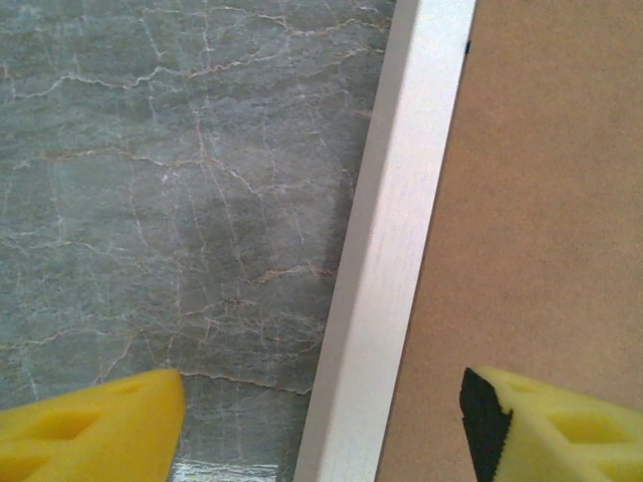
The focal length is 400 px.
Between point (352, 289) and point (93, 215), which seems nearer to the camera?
point (352, 289)

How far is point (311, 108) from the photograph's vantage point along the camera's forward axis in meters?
0.138

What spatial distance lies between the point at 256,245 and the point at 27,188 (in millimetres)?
72

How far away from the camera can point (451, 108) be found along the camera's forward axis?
0.334 feet

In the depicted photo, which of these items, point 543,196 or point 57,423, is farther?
point 543,196

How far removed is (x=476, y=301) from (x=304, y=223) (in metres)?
0.072

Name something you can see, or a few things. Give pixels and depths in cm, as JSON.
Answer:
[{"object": "board", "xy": [543, 201], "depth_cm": 14.8}]

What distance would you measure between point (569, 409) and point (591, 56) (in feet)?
0.482

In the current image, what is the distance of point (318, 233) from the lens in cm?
14.0

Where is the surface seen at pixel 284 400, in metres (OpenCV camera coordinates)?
(-0.011, 0.056, 0.139)

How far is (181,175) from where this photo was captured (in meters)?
0.129

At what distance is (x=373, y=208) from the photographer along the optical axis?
3.87 inches

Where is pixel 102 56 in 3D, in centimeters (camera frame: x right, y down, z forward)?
(-6.7, -5.8, 12.3)

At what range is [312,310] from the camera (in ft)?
0.460

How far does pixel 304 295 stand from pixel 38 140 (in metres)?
0.097

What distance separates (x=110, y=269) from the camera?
0.126m

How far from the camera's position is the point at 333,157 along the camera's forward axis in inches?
5.51

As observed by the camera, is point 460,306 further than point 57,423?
Yes
